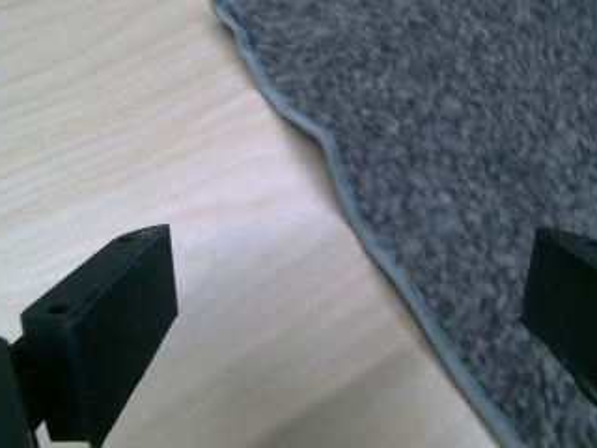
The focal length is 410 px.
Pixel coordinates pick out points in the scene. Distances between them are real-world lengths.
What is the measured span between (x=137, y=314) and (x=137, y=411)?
0.213 ft

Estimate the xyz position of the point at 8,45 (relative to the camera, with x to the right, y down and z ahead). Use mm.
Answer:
(-133, -82, 190)

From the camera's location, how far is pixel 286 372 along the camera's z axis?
0.131 m

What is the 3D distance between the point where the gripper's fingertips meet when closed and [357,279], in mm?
33

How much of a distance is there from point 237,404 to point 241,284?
0.038 metres

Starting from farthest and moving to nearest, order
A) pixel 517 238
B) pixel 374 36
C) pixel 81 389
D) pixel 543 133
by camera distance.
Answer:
pixel 374 36 → pixel 543 133 → pixel 517 238 → pixel 81 389

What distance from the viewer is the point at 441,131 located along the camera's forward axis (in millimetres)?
171

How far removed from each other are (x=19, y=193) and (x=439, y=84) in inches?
7.08

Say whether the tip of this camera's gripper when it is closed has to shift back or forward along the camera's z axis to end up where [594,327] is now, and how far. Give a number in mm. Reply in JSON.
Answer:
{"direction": "back", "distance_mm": 40}

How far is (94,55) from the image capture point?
0.188m

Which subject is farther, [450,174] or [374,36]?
[374,36]

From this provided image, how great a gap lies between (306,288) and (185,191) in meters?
0.060

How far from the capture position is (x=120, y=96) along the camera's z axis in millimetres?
178

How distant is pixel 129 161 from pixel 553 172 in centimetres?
17.2

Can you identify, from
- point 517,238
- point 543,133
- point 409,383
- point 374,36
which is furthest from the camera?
point 374,36

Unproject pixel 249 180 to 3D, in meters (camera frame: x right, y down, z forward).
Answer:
(-0.019, -0.017, 0.160)

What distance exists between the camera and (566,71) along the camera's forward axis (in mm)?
186

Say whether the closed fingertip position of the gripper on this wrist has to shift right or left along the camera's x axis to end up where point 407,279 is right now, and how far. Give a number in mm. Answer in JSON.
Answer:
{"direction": "right", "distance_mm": 25}

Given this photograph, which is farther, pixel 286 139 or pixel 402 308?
pixel 286 139

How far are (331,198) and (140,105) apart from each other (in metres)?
0.092

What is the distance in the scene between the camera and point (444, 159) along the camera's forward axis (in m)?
0.165

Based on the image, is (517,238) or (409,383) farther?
(517,238)

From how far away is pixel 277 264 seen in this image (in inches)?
5.74

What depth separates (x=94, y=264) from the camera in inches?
3.02

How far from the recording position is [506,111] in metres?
0.176

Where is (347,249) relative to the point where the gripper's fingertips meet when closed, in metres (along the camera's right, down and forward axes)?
(0.004, 0.002, 0.035)

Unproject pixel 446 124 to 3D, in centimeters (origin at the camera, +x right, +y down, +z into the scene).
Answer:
(6.4, -4.3, 17.2)
